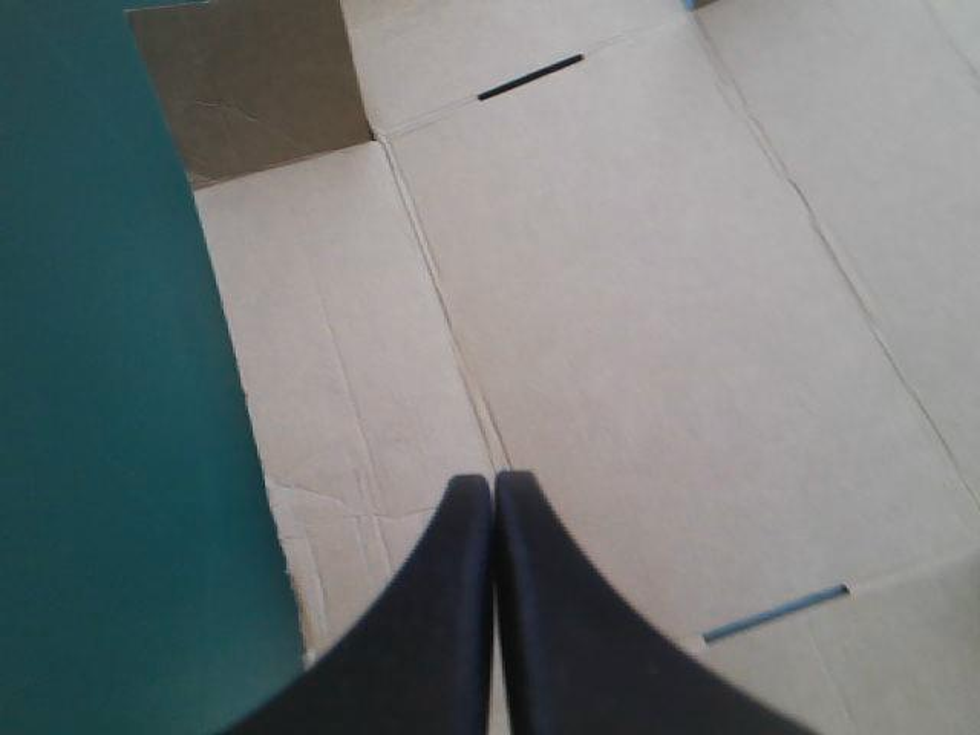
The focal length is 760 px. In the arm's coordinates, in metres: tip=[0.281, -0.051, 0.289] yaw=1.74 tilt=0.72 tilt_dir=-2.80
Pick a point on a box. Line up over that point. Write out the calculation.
Box: pixel (645, 305)
Going straight down, the gripper lands at: (568, 573)
Gap right in the picture ≈ 0.043 m
Gap up in the picture ≈ 0.116 m
Picture right, in the arm's axes = (cos(yaw), sin(yaw)) = (cos(1.74), sin(1.74)) = (-0.168, 0.986)
Picture up, in the arm's axes = (-sin(yaw), cos(yaw)) = (-0.986, -0.168)
Move = gap right × picture right + gap up × picture up = 0.043 × (-0.168, 0.986) + 0.116 × (-0.986, -0.168) = (-0.122, 0.023) m
New position = tip + move = (0.281, -0.051) + (-0.122, 0.023) = (0.159, -0.028) m
Distance to move = √((-0.122)² + 0.023²) = 0.124 m
Lined up before the move (within 0.02 m)? 0.124 ≥ 0.02, so no
